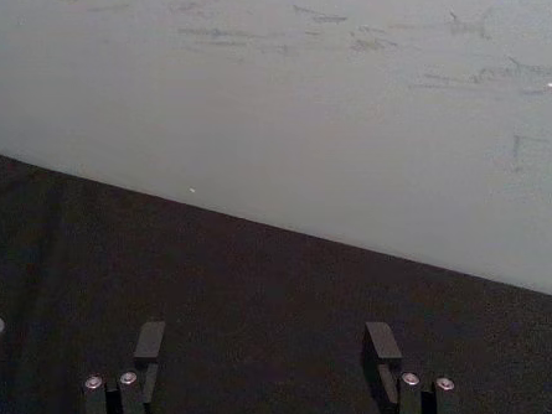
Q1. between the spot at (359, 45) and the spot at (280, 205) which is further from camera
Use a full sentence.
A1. Between the spot at (359, 45) and the spot at (280, 205), the object deeper in the scene is the spot at (280, 205).

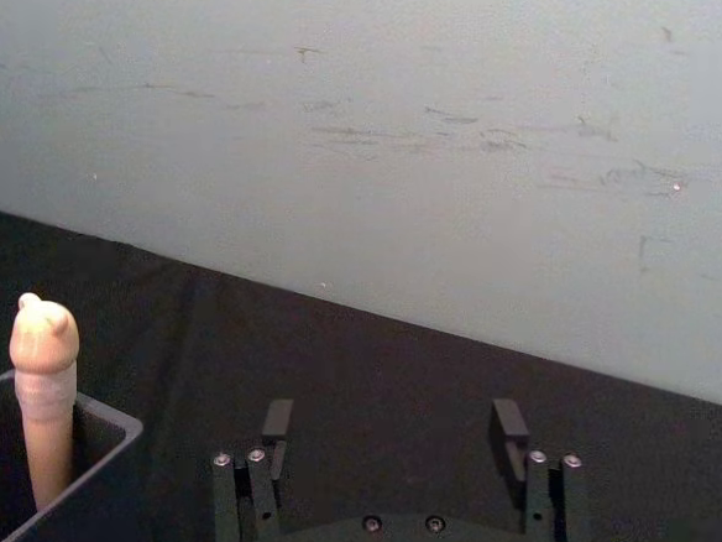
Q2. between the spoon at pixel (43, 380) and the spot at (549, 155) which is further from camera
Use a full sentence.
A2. Between the spoon at pixel (43, 380) and the spot at (549, 155), the object deeper in the scene is the spot at (549, 155).

